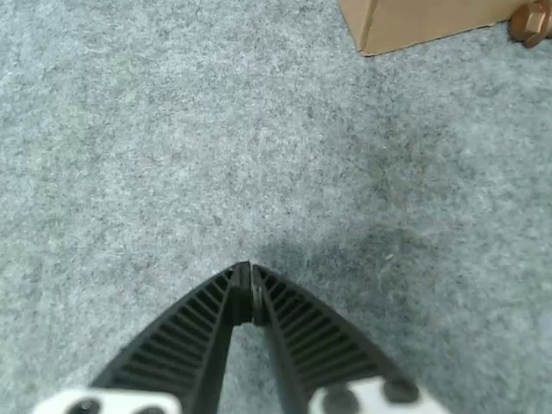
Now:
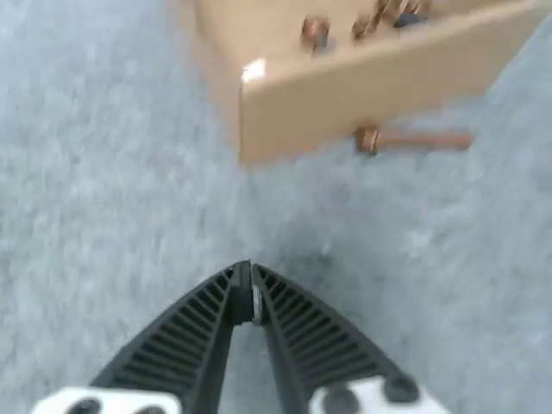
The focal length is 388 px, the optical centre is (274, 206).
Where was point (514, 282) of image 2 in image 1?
out of view
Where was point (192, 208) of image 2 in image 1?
[298, 100]
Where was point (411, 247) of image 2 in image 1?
out of view
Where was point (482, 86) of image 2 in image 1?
out of view
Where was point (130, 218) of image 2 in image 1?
[225, 108]
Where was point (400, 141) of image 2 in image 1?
out of view
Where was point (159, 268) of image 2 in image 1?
[259, 168]
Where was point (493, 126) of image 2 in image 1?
out of view
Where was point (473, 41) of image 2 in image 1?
out of view
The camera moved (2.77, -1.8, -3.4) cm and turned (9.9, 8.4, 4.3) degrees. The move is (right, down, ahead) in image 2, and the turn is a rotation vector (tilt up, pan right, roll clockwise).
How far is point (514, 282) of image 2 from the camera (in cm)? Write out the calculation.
Match in image 1: out of view, so can't triangulate
Depth by eye ≈ 21.2 cm
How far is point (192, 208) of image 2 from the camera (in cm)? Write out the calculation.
Match in image 1: (298, 100)
Lens distortion: small
Corrected for the turn = (298, 100) rotated by (-9.9, -8.4, -4.3) degrees = (236, 170)
Shift in x = 236 - 192 = 44 px
Pixels from centre = 236 - 274 = -38 px
Depth = (focal length × move right - pixels from centre × move ahead) / shift = (388 × 2.77 - (-38) × (-3.4)) / 44 = (1074.76 - 129.2) / 44 = 945.56 / 44 = 21.5 cm
